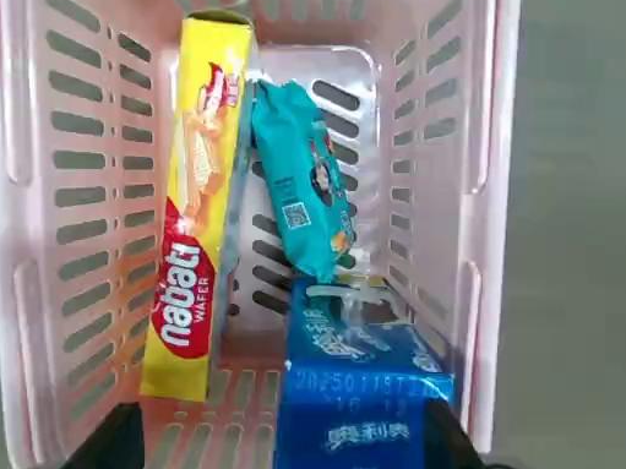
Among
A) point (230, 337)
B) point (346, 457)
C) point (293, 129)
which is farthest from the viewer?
point (230, 337)

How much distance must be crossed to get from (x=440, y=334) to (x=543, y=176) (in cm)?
17.8

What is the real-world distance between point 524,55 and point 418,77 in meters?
0.120

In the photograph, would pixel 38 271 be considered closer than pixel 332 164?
Yes

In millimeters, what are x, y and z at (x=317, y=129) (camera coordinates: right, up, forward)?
(3, 66, 296)

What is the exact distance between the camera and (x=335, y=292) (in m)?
0.281

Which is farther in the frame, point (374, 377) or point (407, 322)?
point (407, 322)

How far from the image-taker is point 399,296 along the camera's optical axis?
0.288 metres

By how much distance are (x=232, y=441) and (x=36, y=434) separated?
0.316ft

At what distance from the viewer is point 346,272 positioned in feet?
1.111

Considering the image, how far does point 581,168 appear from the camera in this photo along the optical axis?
1.094 ft

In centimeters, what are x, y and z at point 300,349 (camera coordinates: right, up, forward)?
(-0.5, -4.3, 17.7)

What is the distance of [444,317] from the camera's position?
0.215 metres

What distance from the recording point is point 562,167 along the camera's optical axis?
0.333m

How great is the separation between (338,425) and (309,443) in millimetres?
12

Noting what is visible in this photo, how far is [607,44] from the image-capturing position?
32.3 cm

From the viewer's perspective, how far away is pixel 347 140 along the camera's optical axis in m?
0.327

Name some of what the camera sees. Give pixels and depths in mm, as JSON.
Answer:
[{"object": "blue packet", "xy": [360, 412], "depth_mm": 163}, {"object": "slim teal packet", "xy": [301, 180], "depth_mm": 282}, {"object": "yellow wafer box", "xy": [195, 260], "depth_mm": 237}]
